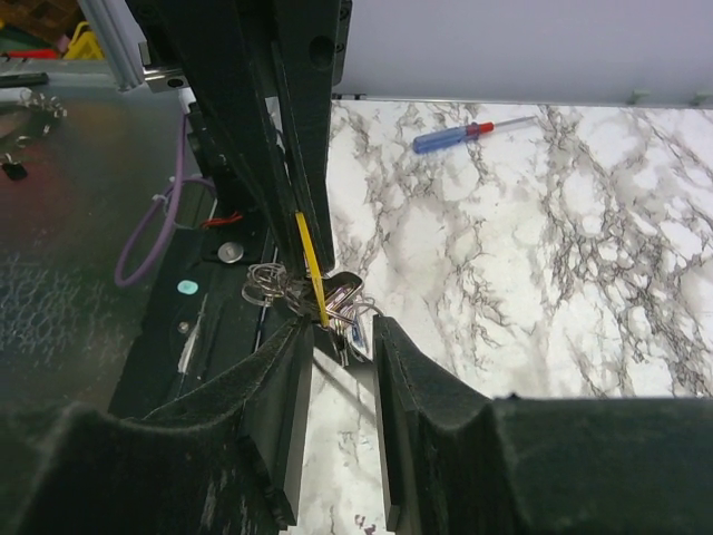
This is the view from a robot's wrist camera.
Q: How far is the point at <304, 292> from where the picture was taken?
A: 16.4 cm
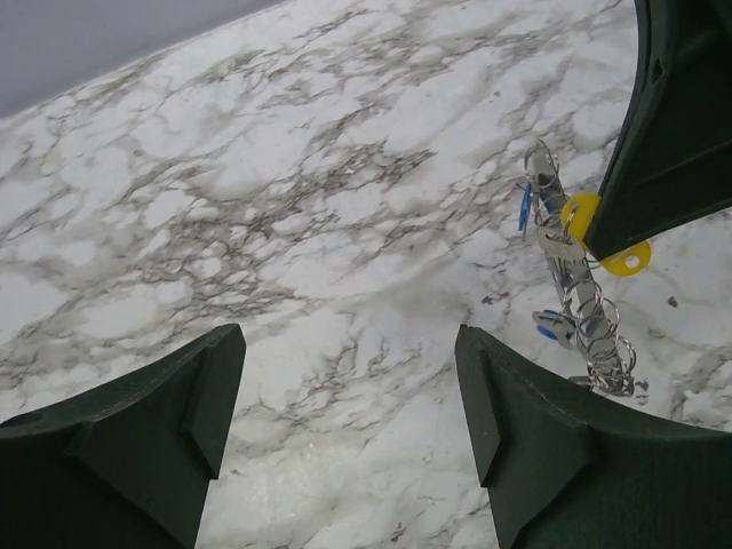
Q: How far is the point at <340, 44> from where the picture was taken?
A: 55.5 cm
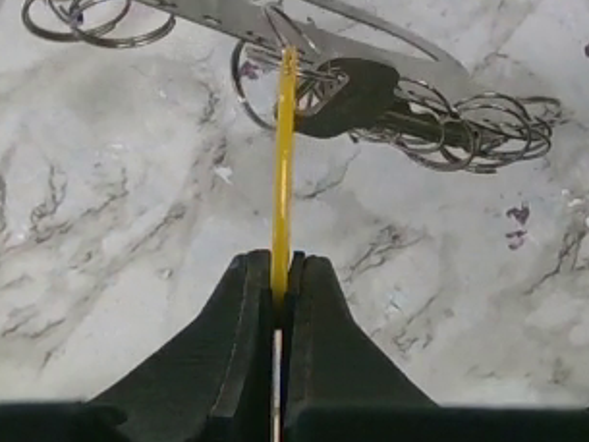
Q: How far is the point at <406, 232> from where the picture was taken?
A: 33.7 cm
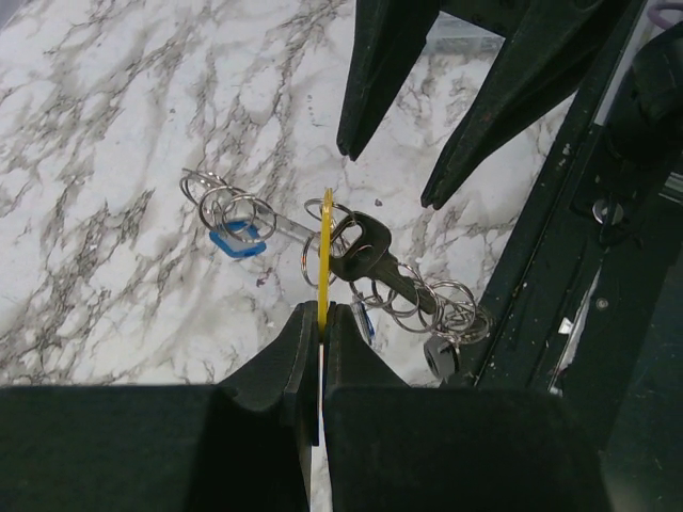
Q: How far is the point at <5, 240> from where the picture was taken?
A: 47.2 cm
